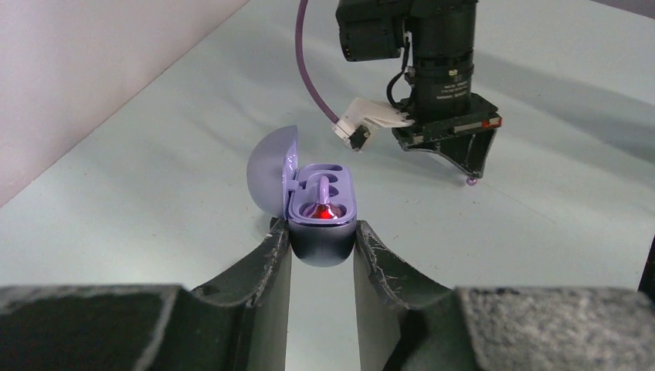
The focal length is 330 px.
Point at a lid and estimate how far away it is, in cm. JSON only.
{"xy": [273, 156], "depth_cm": 13.2}
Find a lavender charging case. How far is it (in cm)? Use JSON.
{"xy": [283, 185], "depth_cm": 12.9}
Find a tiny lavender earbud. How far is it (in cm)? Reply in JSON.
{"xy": [321, 210], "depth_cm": 12.7}
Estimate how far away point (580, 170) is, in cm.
42.2
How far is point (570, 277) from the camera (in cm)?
36.3
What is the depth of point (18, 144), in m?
0.44
